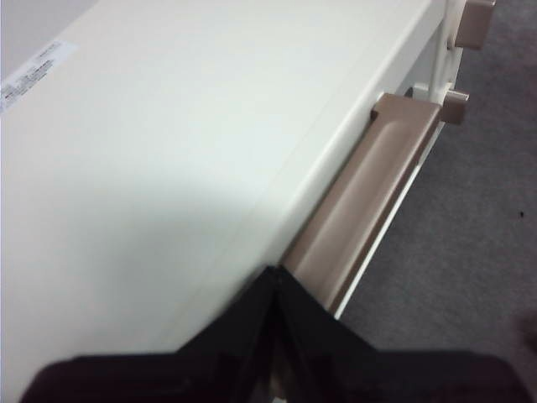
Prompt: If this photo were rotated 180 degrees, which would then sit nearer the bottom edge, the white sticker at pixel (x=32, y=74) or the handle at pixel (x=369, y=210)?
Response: the white sticker

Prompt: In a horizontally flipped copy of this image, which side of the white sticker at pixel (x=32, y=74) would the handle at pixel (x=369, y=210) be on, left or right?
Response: left

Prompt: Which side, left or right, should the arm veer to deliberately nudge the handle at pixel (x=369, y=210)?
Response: right

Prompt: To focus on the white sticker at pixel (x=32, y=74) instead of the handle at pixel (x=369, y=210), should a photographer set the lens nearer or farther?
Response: farther

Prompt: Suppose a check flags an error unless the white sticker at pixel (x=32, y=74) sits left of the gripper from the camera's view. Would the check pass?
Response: yes

